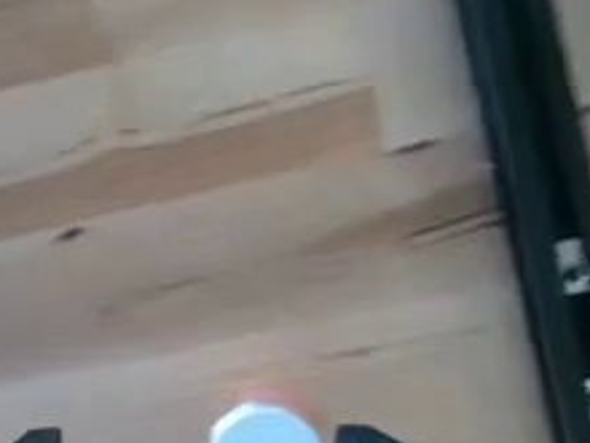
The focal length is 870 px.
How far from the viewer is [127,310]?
258 mm

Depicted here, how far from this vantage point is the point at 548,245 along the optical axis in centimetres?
24.6

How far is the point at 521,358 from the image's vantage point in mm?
261

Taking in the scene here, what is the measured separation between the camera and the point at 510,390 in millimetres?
260

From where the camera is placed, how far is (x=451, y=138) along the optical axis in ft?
0.876

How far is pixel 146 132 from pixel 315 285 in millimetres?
68

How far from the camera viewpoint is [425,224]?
0.867 feet

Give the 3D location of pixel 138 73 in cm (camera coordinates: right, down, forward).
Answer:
(-4.8, -4.5, 26.6)

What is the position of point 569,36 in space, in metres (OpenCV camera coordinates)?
(0.074, -0.051, 0.268)

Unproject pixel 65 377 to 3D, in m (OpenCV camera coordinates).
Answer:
(-0.070, 0.047, 0.255)

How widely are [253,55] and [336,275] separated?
7.0cm

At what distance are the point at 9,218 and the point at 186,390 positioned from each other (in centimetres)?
7.6

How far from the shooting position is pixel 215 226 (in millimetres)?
262

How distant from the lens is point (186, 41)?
268mm

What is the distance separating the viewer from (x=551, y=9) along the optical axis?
25.6 centimetres

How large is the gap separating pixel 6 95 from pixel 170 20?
0.055 m

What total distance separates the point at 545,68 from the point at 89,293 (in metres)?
0.141
